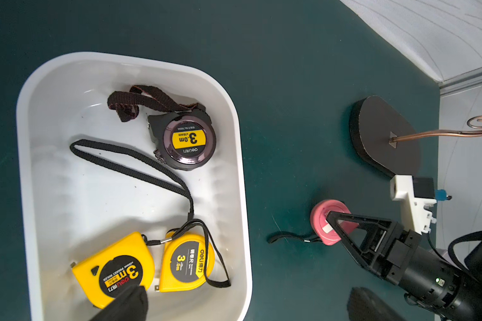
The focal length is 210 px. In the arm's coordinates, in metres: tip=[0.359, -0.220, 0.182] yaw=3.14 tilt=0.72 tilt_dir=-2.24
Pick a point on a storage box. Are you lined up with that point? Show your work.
Storage box: at (131, 59)
Spot straight below the gripper: (183, 241)
Error right in the picture ≈ -0.051 m
Error up in the picture ≈ 0.145 m
Picture right, in the arm's axes = (cos(yaw), sin(yaw)) = (cos(3.14), sin(3.14)) = (-1.000, 0.002)
Picture up, in the arm's axes = (-sin(yaw), cos(yaw)) = (-0.002, -1.000)
Move = error right × picture right + error up × picture up = -0.051 × (-1.000, 0.002) + 0.145 × (-0.002, -1.000) = (0.051, -0.145) m
New position = tip + move = (0.359, -0.220) + (0.051, -0.145) = (0.410, -0.365) m
Length of the move = √(0.051² + (-0.145)²) = 0.154 m
Lined up (within 0.02 m)? 0.154 ≥ 0.02, so no
